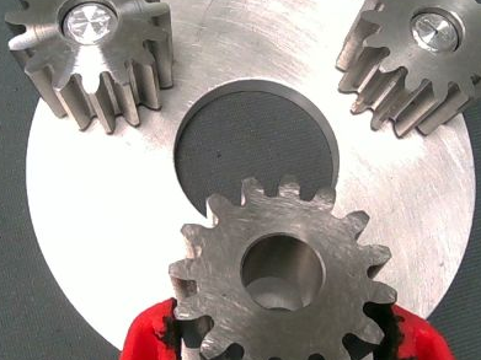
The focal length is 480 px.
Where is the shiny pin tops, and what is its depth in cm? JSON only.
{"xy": [89, 23], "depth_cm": 13.7}
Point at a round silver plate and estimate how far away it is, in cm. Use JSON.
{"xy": [111, 223], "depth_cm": 14.9}
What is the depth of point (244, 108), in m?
0.168
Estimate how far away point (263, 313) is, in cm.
8.3
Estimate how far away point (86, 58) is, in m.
0.132
